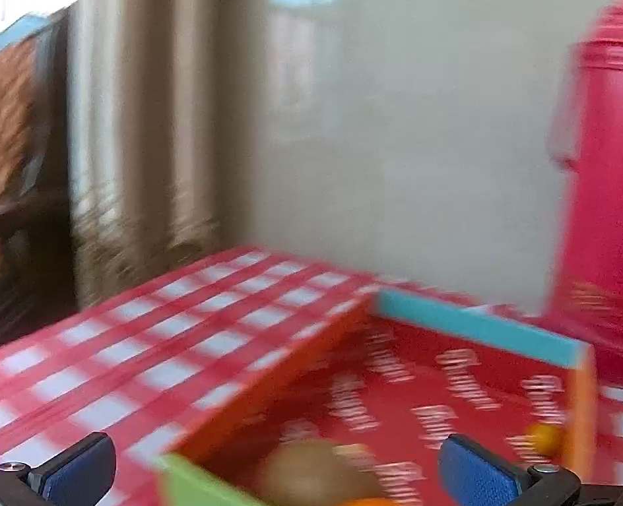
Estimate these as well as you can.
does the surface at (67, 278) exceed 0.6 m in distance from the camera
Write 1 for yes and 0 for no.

1

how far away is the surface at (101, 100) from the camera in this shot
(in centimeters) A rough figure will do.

Close to 58 cm.

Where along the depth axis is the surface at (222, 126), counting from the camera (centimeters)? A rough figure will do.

I'd say 69 cm.

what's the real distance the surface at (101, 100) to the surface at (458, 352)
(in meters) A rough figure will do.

I'd say 0.52 m.

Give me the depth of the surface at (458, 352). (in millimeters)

Roughly 350 mm from the viewpoint.

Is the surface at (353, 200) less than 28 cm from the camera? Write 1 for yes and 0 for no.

0

